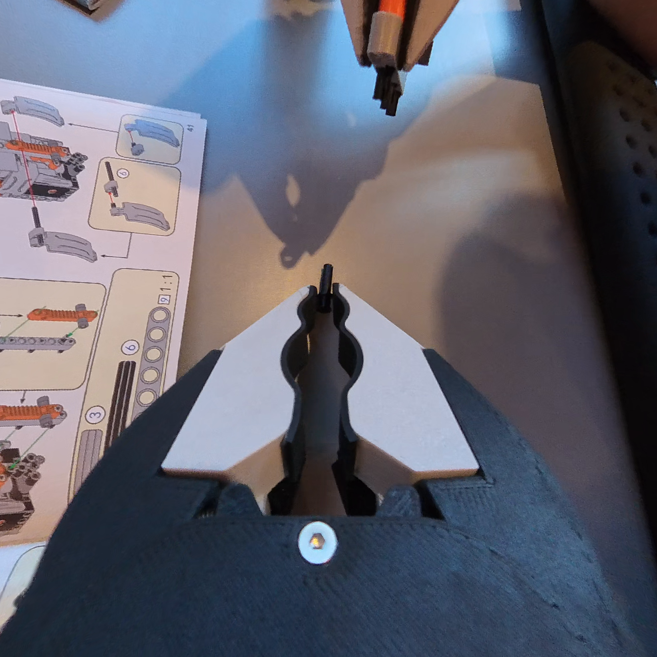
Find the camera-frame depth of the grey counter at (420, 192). Approx. 18.6 centimetres
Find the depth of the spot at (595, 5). Approx. 22.2 centimetres
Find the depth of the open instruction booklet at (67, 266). Approx. 12.8 centimetres
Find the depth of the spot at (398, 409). Approx. 7.8 centimetres
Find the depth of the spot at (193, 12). Approx. 17.4 centimetres
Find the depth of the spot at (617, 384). Approx. 19.0 centimetres
